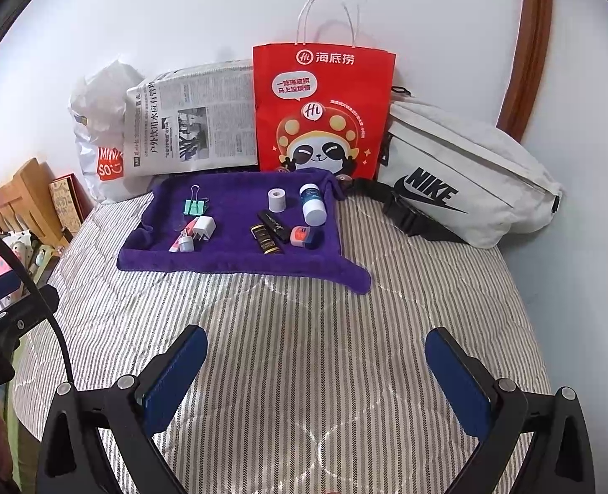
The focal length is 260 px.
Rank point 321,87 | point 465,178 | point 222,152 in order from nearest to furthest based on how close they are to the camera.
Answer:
point 465,178 < point 321,87 < point 222,152

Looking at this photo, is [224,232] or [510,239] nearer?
[224,232]

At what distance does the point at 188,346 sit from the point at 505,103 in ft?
2.34

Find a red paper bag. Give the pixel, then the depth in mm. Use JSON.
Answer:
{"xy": [322, 108], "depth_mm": 388}

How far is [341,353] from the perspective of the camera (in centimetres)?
27.5

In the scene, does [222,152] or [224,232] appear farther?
[222,152]

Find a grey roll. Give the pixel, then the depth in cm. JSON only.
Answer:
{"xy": [277, 200], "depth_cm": 42.0}

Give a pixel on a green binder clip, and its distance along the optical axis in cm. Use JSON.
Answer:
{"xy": [195, 206], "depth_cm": 42.7}

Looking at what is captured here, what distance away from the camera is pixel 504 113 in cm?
41.1

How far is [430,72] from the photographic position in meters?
0.39

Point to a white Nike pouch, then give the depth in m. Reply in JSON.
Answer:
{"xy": [462, 175], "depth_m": 0.337}

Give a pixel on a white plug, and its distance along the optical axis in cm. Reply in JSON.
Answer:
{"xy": [205, 227], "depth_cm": 37.7}

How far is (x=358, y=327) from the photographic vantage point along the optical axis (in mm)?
297

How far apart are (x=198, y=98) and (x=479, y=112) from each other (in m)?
0.60

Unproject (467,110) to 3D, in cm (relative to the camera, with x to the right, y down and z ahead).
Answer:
(36.7, -31.6, 44.0)

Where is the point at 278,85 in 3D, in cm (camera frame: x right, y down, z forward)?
(-4.6, -26.7, 36.5)

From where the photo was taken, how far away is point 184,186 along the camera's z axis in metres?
0.47

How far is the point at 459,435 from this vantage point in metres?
0.19

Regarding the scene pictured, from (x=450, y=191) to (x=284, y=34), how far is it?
0.41 metres

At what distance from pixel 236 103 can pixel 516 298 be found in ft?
1.93

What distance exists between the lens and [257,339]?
0.29 metres

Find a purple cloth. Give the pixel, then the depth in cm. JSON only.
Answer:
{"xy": [228, 258], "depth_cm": 32.6}

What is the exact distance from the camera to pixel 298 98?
0.38m
